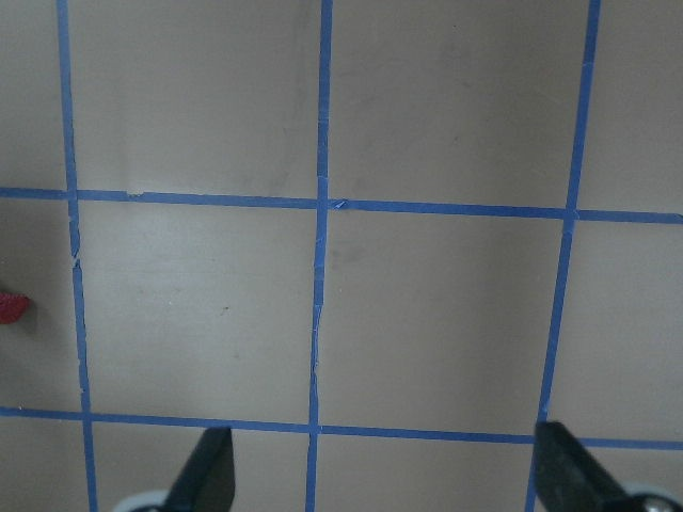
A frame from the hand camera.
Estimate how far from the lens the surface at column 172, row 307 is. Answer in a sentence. From the viewpoint of this photo, the surface at column 172, row 307 is 50.3 centimeters away.
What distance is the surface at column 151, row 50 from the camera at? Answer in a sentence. The z-distance from the camera to the surface at column 151, row 50 is 45.5 centimeters.
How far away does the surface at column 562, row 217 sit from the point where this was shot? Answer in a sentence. The z-distance from the camera to the surface at column 562, row 217 is 47.4 centimeters.
